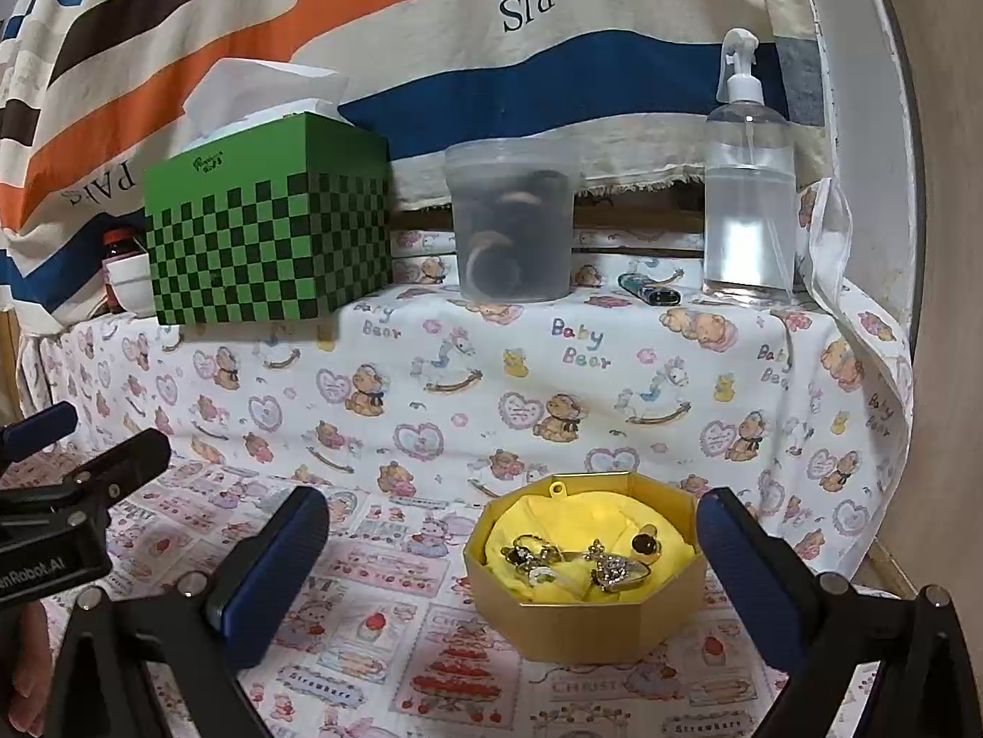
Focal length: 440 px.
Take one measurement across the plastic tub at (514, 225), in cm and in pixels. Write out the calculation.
Real size ≈ 7.9 cm
Edge pixels: (453, 221), (573, 219)
Apparent size = √((573 - 453)² + (221 - 219)²) = 120 px
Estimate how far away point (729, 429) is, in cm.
25.8
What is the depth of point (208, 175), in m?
0.225
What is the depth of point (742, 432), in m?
0.260
